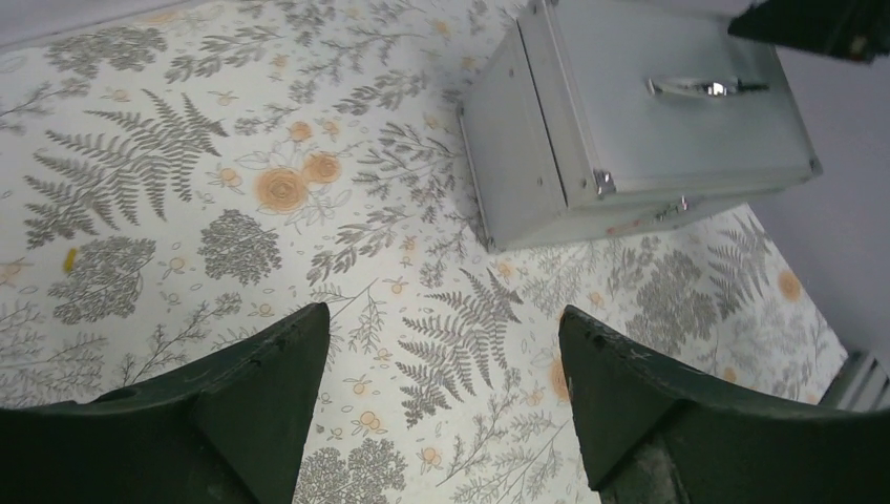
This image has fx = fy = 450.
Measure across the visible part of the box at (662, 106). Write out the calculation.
True span ≈ 29.4 cm
Edge pixels: (463, 132), (790, 91)
Apparent span = √((790 - 463)² + (132 - 91)²) = 330 px
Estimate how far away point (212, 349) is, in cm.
33.2
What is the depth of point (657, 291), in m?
0.50
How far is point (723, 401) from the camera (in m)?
0.07
